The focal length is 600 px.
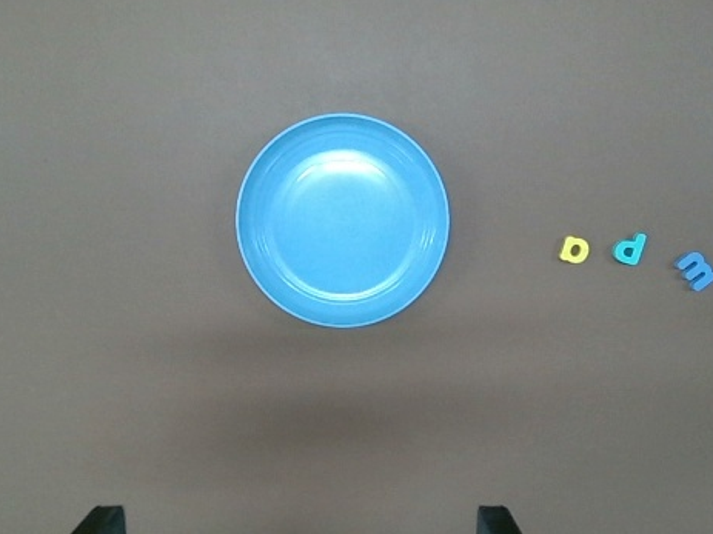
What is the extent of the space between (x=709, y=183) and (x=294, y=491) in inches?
20.08

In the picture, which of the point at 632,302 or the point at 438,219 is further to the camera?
the point at 632,302

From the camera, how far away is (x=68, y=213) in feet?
1.874

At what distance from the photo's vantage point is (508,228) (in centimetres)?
58.1

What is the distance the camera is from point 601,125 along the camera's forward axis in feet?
1.870

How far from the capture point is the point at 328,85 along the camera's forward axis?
0.561 m

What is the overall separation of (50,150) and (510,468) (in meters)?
0.556

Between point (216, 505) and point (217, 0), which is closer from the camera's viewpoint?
point (217, 0)

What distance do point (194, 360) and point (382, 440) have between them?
8.17 inches

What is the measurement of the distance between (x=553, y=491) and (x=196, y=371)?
39.0 centimetres

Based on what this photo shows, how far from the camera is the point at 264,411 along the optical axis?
600 mm

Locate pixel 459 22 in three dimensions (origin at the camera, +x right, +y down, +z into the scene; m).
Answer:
(0.094, -0.223, 0.556)

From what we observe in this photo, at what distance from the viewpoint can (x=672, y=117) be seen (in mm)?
570

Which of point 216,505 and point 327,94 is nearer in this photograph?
point 327,94

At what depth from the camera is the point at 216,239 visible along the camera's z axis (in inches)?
22.72

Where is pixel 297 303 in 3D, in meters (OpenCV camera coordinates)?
(-0.056, 0.036, 0.569)

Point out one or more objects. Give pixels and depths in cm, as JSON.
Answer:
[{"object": "blue plate", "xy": [342, 220], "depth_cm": 56.9}]

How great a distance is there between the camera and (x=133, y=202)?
57.1 cm
